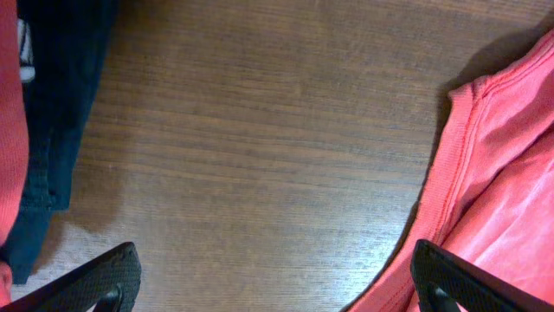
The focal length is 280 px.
[request] How far left/right must the TCP travel to sit in line with the dark garment near x=70, y=22? Tell me briefly.
[reply] Should be 8.2 centimeters to the left.
[request] From the camera's perspective on the wrist, up or down to point at the dark garment near x=70, y=22? Answer in a sentence.
[reply] It's up.
[request] How much left-right adjustment before the fingers are lined up with the red fabric near x=489, y=185? Tell me briefly.
[reply] 13.5 centimeters to the right, roughly.
